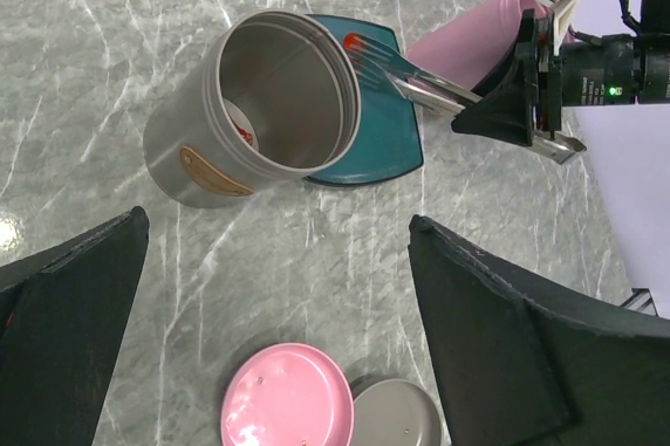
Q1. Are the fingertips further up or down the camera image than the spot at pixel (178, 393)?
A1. In the camera image, the fingertips appear further up.

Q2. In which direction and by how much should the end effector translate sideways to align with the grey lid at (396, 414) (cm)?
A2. 10.4 cm to the right, approximately.

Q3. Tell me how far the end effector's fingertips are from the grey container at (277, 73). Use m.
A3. Something like 0.229 m.

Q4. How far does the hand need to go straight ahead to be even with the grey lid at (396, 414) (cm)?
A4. 1.7 cm or so.

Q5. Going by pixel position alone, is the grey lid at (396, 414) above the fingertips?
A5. No.

